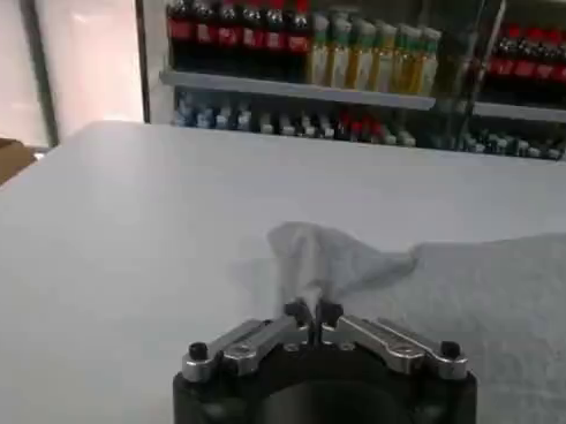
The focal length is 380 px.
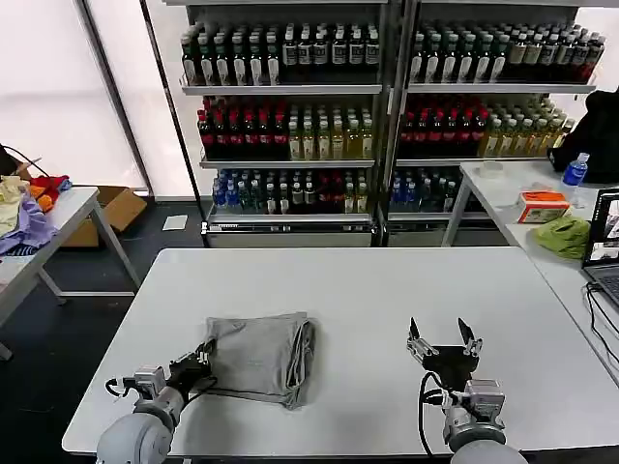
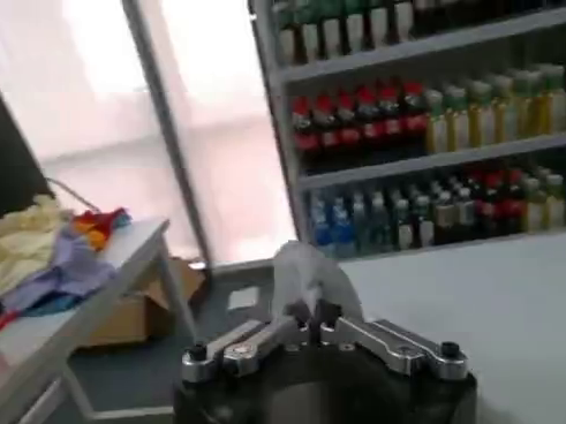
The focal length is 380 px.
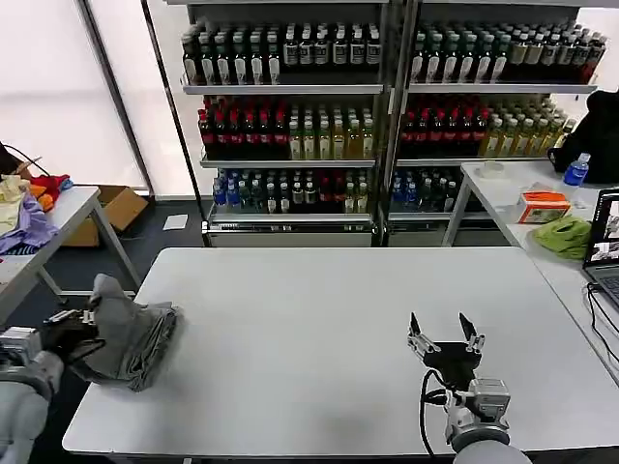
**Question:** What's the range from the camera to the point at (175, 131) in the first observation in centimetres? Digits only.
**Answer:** 50

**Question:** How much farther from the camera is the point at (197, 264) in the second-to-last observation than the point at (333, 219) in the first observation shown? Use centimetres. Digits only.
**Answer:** 185

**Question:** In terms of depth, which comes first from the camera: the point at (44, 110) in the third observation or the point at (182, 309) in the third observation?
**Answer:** point at (182, 309) in the third observation

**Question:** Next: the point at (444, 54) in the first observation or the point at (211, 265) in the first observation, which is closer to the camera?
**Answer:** point at (211, 265) in the first observation

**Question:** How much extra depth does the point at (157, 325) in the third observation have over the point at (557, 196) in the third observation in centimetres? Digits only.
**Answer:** 60

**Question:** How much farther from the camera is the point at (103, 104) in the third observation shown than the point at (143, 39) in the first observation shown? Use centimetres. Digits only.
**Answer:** 89

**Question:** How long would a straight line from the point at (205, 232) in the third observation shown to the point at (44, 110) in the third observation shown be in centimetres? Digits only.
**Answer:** 104

